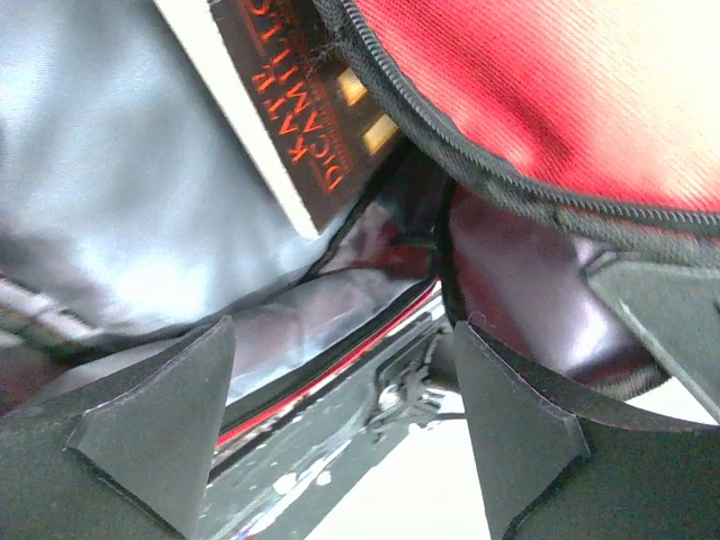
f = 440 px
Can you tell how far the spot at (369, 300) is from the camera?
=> 28.9 centimeters
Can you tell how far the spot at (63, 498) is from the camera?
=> 6.4 centimeters
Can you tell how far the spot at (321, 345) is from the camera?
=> 25.6 centimeters
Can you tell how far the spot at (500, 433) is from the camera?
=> 10.2 centimeters
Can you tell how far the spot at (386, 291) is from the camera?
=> 30.1 centimeters
